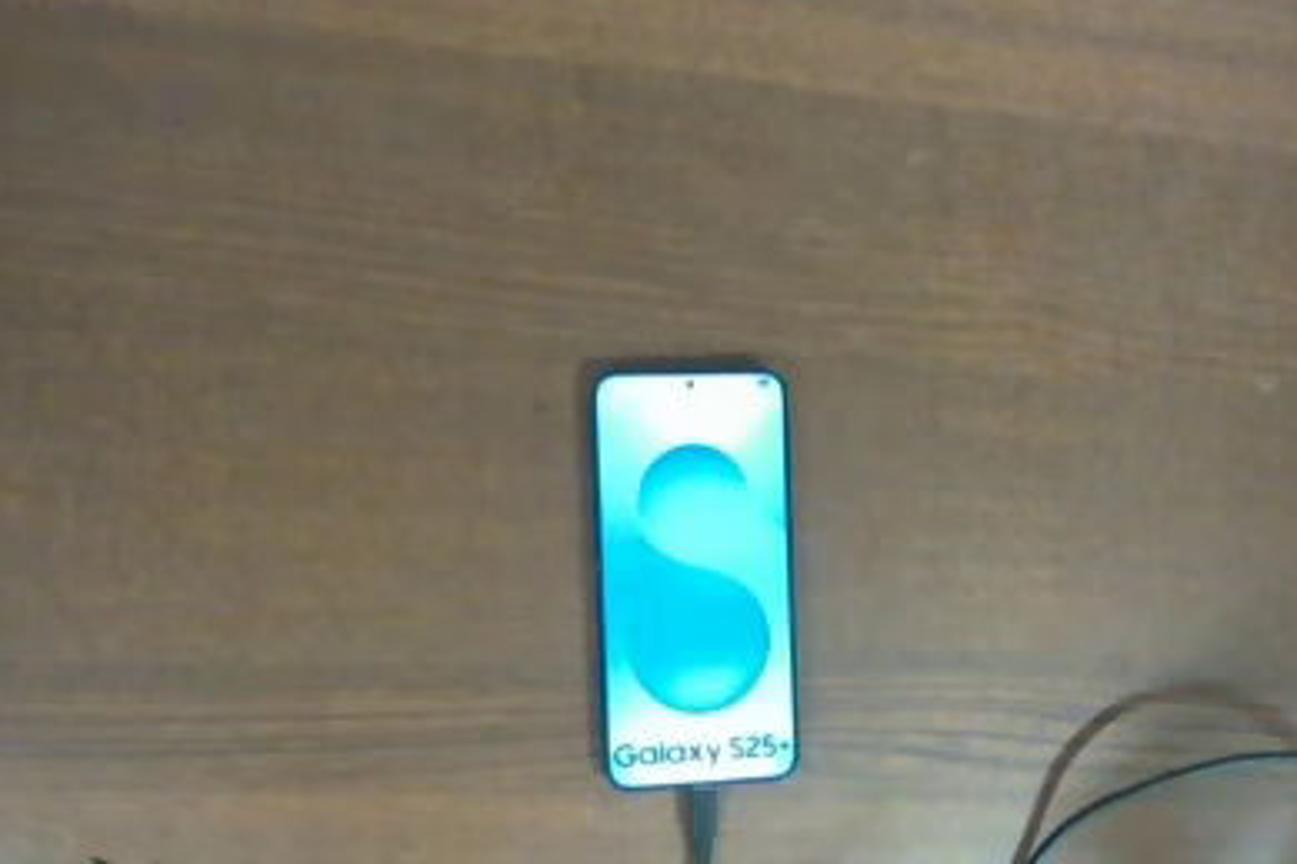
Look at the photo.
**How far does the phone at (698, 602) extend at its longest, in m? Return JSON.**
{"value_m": 0.157}

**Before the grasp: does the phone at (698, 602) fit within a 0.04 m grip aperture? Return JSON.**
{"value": false}

